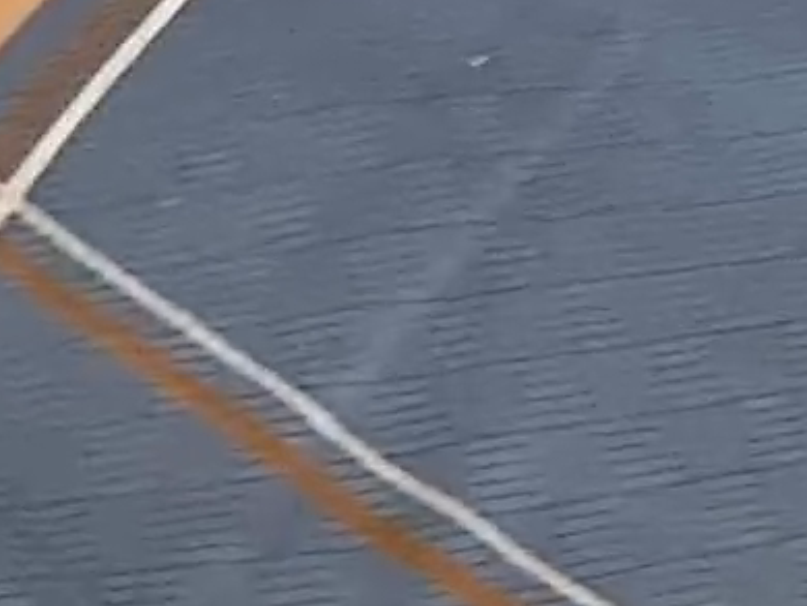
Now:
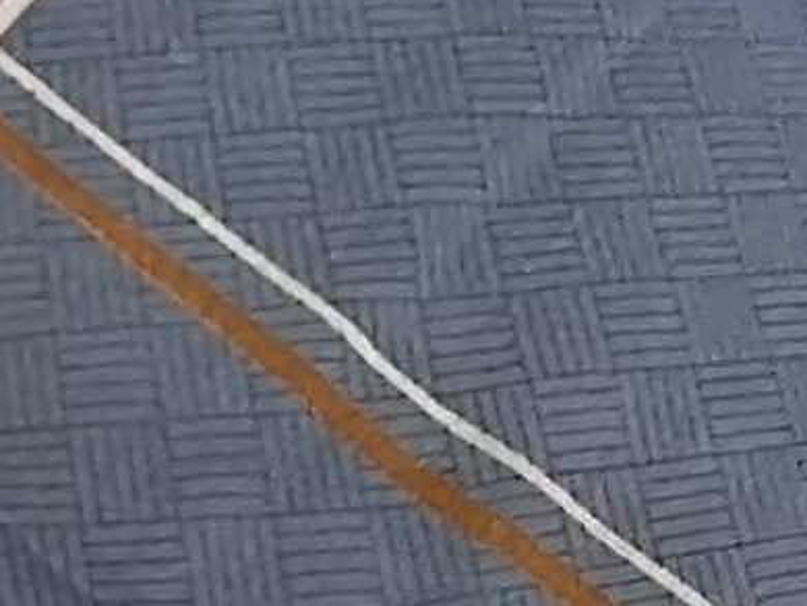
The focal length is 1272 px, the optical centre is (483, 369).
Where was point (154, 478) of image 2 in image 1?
[158, 535]
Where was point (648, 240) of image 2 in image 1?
[558, 319]
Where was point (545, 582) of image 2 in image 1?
[476, 603]
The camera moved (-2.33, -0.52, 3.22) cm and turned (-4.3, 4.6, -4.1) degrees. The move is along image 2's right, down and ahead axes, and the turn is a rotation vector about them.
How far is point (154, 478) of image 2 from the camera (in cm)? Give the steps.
Match in image 1: (158, 535)
Lens distortion: too large to triangulate
Depth ≈ 13.2 cm
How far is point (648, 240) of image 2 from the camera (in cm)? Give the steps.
Match in image 1: (558, 319)
Lens distortion: small
Without the rotation = (558, 319) rotated by (4.3, -4.6, 4.1) degrees = (463, 225)
Shift in x = 463 − 648 = -185 px
Pixels from centre = 463 − 483 = -20 px
Depth = (focal length × move right − pixels from centre × move ahead) / shift = (1272 × (-2.33) − (-20) × 3.22) / (-185) = (-2963.76 − (-64.4)) / (-185) = -2899.36 / (-185) = 15.7 cm
